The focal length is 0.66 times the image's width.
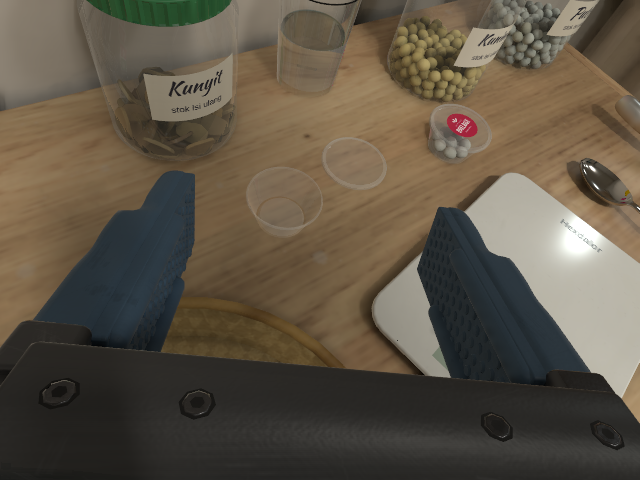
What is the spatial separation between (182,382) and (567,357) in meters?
0.080

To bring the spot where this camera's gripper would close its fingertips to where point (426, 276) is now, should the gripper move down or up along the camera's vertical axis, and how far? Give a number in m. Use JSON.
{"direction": "down", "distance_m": 0.018}

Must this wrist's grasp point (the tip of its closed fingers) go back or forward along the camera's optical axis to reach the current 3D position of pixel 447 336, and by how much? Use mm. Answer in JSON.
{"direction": "back", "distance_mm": 26}

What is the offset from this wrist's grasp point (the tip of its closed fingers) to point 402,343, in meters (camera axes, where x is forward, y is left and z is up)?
(0.140, -0.058, -0.076)

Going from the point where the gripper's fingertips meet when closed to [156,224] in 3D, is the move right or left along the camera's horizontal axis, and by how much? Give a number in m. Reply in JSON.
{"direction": "left", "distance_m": 0.041}

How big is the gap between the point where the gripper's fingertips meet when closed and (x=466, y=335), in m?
0.063

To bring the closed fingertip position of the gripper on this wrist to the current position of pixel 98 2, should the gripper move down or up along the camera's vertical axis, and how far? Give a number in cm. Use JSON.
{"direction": "up", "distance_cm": 13.3}

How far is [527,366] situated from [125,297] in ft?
0.277

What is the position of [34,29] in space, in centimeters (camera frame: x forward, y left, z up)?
(33.6, 22.3, 16.4)

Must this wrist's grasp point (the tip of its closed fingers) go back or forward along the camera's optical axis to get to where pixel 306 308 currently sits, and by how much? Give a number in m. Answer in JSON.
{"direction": "forward", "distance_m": 0.160}

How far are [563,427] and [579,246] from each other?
1.168 ft

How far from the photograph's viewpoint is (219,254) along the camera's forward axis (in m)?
0.323

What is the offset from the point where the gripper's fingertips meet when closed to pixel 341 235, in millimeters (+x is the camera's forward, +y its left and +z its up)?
(198, -20, -2)

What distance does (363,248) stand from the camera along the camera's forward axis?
0.349 metres

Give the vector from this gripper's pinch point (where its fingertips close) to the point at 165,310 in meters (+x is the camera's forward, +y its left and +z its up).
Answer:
(-0.036, 0.040, -0.025)

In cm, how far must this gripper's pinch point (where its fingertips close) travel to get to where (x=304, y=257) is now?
18.3

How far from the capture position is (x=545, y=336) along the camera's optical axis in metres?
0.098

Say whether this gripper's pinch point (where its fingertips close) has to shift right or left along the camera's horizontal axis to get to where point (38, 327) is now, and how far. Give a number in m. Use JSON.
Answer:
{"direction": "left", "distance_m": 0.047}

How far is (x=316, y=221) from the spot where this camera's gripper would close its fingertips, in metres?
0.201

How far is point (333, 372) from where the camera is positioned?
0.220 ft
